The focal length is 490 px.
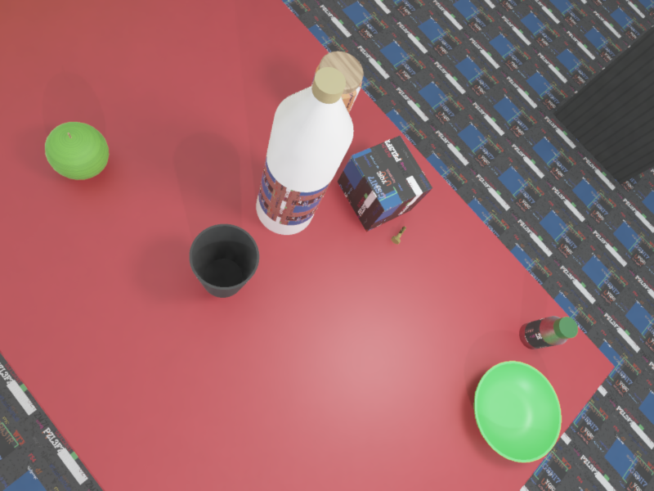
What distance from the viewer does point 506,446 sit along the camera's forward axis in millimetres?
689

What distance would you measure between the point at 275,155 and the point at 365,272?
0.878 feet

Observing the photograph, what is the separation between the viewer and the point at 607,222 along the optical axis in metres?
1.896

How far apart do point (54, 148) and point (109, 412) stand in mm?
343

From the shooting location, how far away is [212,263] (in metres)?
0.689

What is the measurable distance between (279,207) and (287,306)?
5.82 inches

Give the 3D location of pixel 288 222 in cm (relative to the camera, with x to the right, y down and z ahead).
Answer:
(-5.3, -3.3, 68.1)

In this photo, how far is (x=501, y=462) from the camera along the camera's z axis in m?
0.694

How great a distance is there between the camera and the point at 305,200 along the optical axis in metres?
0.612

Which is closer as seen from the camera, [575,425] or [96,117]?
[96,117]

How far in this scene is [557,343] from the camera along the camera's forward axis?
0.702 metres

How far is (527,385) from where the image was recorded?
0.726m

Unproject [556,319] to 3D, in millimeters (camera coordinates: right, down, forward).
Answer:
(331, 107, 702)

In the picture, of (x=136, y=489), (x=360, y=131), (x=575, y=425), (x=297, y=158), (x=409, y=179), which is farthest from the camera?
(x=575, y=425)

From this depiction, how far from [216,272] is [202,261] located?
0.129ft

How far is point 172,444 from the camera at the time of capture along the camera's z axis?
24.05 inches

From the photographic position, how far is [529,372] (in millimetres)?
717

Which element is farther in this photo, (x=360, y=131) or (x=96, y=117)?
(x=360, y=131)

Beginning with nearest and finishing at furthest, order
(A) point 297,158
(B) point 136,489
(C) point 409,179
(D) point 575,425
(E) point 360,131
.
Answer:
1. (A) point 297,158
2. (B) point 136,489
3. (C) point 409,179
4. (E) point 360,131
5. (D) point 575,425

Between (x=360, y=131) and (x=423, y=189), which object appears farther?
(x=360, y=131)

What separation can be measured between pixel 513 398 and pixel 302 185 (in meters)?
0.454

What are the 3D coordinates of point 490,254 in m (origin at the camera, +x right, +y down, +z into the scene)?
(0.269, 0.015, 0.798)

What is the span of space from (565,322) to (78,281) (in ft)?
2.200
